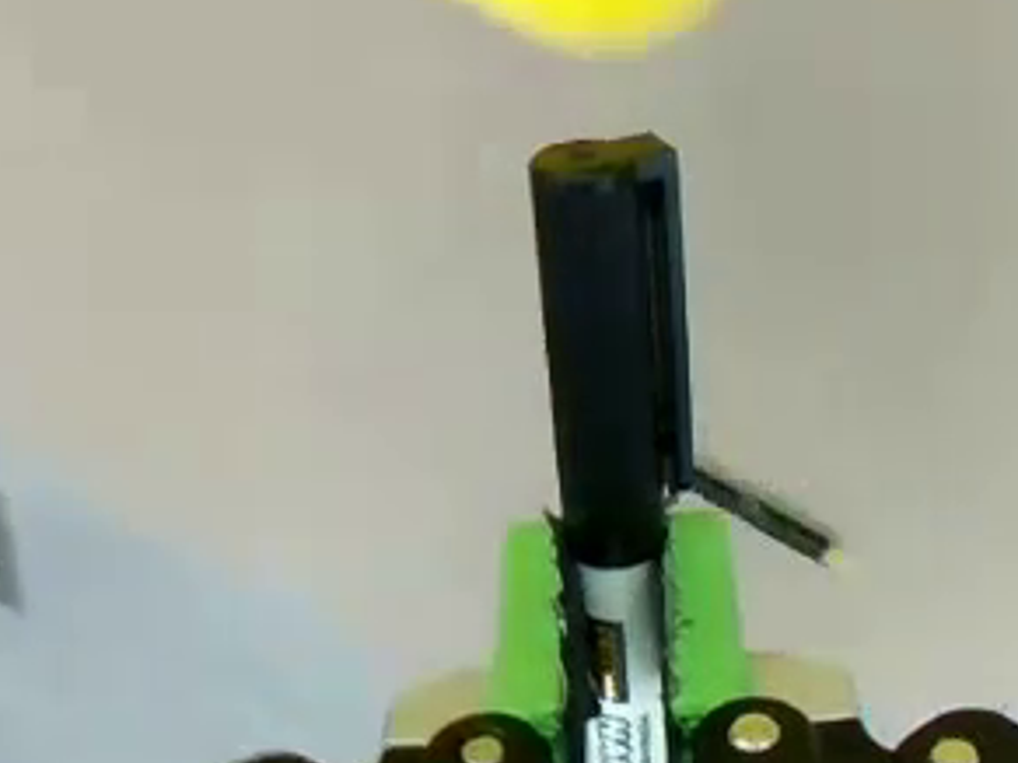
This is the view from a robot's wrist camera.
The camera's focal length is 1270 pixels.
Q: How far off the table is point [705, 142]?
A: Approximately 0.000 m
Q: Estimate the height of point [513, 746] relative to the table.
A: Approximately 0.354 m
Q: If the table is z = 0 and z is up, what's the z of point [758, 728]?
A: Approximately 0.348 m
